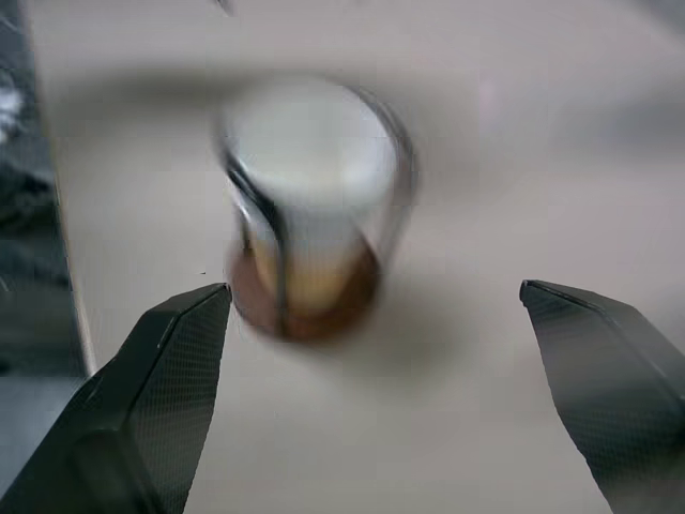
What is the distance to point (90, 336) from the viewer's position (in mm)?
250

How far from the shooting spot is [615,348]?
0.230ft

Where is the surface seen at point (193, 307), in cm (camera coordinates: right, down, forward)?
(-2.7, 1.0, 8.1)

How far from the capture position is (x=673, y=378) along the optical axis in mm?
61

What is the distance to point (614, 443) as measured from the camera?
0.07 meters

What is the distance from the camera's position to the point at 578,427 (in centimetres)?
7.9

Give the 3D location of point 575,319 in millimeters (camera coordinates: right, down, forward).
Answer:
(46, 12, 81)

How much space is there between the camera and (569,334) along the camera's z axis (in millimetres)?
83

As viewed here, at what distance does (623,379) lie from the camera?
0.224ft

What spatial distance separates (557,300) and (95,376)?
3.45 inches

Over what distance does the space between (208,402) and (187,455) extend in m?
0.01

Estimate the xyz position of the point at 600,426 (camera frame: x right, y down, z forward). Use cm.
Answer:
(4.6, 3.0, 7.3)

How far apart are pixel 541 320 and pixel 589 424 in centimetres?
2.4

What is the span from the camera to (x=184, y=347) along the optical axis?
0.245 feet

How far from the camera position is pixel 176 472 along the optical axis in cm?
6.9

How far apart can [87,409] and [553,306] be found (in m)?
0.09
